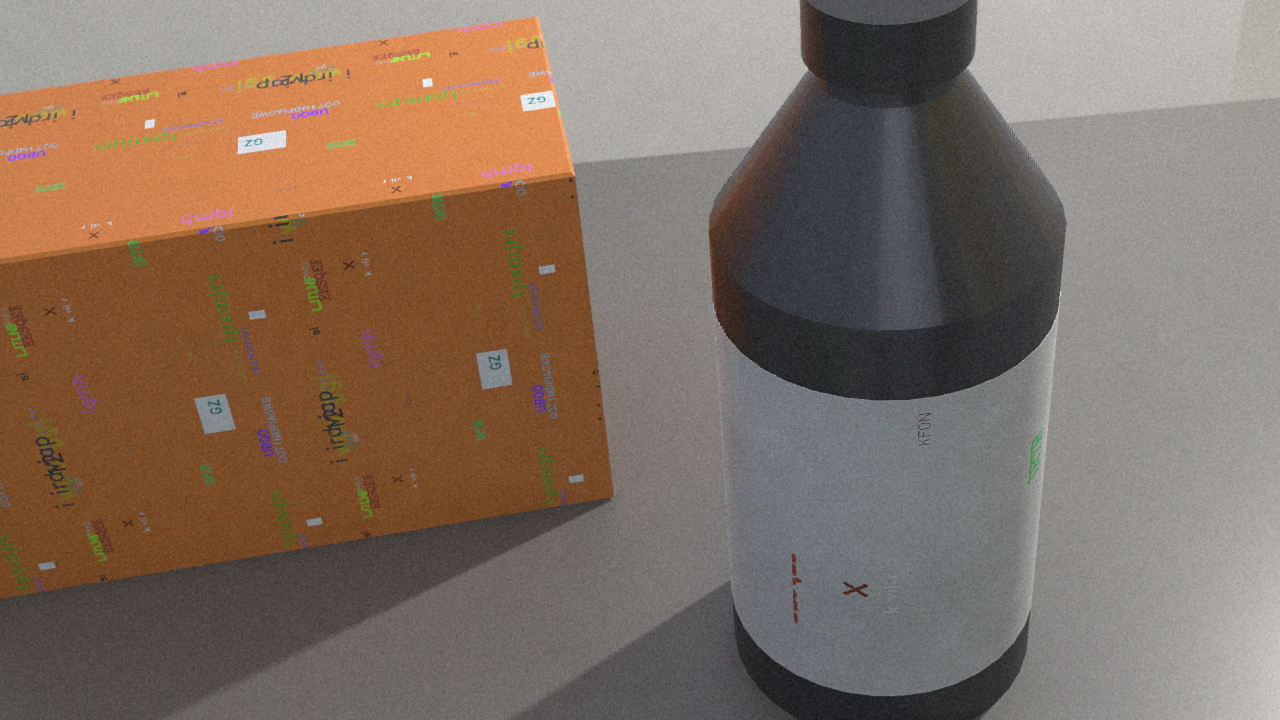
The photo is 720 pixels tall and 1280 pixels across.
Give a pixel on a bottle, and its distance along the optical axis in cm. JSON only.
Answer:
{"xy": [885, 373], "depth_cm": 31.2}

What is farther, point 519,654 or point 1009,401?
point 519,654

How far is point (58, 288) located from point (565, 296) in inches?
4.28

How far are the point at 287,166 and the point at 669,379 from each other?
0.129 m

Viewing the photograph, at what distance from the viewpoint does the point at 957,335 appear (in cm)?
30.8

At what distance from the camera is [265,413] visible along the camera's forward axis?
0.407 meters

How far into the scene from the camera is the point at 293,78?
41.8 cm

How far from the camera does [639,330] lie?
19.33 inches

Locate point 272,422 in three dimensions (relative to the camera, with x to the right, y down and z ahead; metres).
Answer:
(-0.084, 0.014, 0.409)

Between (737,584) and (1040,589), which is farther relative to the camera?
(1040,589)

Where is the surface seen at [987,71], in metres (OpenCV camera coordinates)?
(0.154, -0.128, 0.788)

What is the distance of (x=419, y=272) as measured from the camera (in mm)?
389

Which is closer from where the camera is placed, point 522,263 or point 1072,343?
point 522,263

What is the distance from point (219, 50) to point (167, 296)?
1.331ft

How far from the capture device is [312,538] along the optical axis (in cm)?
43.3

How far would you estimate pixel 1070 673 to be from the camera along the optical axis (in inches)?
15.28

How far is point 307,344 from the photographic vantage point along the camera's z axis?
396mm

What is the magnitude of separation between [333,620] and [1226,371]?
0.235 metres
